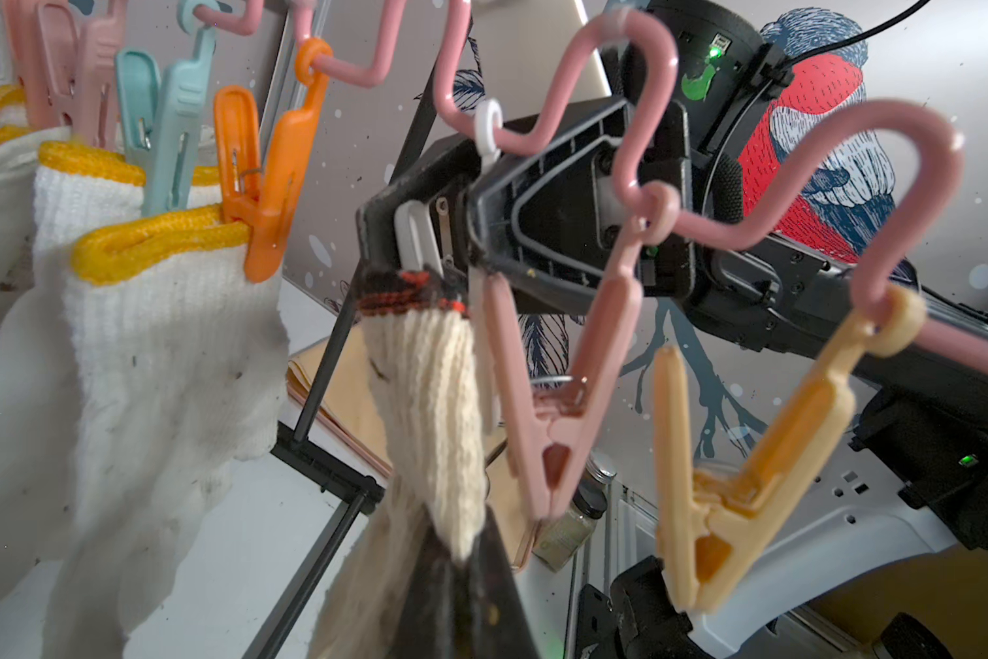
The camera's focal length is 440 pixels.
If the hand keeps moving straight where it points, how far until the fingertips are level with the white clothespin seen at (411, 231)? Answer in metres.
Roughly 0.041 m.
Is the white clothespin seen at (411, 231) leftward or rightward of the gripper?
Left.
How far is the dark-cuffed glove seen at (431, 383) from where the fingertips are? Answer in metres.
Roughly 0.042 m.
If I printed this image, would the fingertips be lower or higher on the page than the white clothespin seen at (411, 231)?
Lower.
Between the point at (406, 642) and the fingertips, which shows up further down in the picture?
The point at (406, 642).
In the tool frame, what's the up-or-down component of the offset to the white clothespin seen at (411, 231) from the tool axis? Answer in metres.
Up: 0.048 m.
